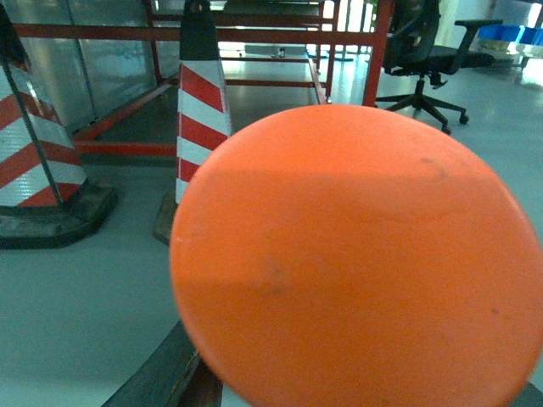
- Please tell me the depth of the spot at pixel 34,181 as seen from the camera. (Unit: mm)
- 1001 mm
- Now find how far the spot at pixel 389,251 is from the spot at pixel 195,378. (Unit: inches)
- 2 in
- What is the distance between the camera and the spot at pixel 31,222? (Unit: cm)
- 103 cm
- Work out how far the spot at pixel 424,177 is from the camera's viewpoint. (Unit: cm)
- 7 cm
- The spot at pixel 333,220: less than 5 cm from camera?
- No
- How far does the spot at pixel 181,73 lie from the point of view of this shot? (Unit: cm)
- 92 cm
